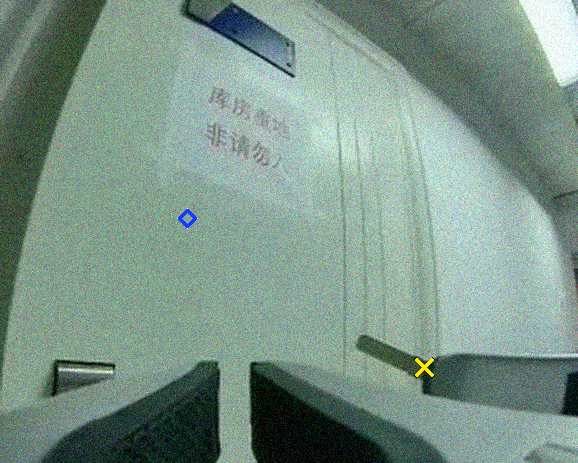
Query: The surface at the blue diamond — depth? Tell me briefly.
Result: Roughly 41.2 centimetres from the viewpoint.
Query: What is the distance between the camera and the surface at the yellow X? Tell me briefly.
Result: 14.3 centimetres or so.
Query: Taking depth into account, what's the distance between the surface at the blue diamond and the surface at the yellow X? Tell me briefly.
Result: Just about 34.6 centimetres.
